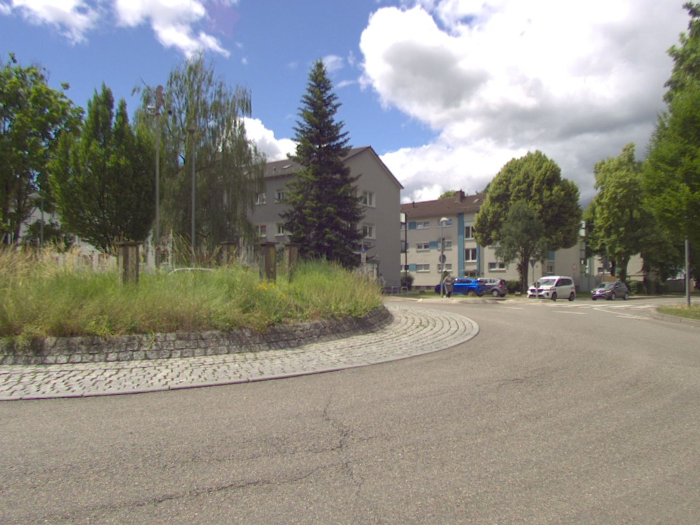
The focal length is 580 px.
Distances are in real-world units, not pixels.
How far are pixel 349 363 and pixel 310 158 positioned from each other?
1272 inches

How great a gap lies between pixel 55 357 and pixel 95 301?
1313mm

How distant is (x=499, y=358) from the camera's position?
394 inches

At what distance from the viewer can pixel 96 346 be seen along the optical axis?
8977mm

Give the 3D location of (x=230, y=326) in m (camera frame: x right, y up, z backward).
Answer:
(-2.07, -1.08, -9.93)

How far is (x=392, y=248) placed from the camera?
5399cm

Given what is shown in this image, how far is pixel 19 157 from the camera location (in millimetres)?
41887

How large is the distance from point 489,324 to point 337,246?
79.5 feet

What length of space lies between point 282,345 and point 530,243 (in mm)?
45884

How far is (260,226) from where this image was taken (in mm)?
49692

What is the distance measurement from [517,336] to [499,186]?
47.2 m

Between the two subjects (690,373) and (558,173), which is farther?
(558,173)

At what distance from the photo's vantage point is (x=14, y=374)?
8643mm

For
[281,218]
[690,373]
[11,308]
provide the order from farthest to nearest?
[281,218] → [11,308] → [690,373]

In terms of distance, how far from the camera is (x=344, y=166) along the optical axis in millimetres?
47855

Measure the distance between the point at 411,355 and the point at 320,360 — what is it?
1713 millimetres

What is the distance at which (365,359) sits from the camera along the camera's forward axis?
377 inches

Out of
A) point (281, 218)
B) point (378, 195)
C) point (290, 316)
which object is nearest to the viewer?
point (290, 316)

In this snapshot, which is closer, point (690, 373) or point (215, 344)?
point (690, 373)

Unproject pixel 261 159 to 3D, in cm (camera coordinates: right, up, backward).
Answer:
(-627, 709, -4094)

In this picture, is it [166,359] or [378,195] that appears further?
[378,195]

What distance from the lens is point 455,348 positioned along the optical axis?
424 inches

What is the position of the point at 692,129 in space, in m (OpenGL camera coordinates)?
(9.95, 3.76, -16.90)
